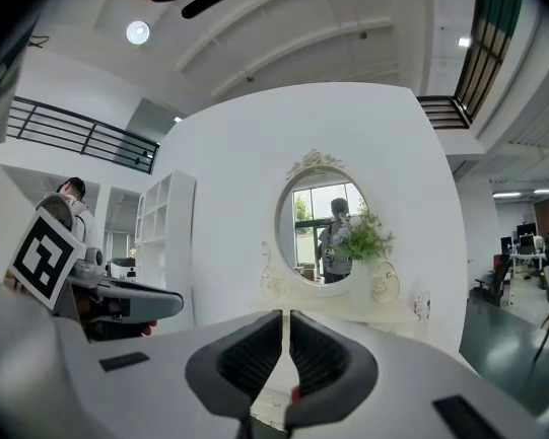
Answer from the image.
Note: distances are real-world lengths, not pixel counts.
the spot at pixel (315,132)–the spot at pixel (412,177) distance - 567 mm.
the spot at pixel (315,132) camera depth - 815 mm.
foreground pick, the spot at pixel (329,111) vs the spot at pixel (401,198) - The spot at pixel (401,198).
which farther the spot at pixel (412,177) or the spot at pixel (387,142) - The spot at pixel (387,142).
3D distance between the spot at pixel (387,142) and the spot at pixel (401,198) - 298 mm.
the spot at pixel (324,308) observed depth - 593 mm.
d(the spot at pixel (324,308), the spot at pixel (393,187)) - 630 mm.
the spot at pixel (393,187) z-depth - 566 mm.
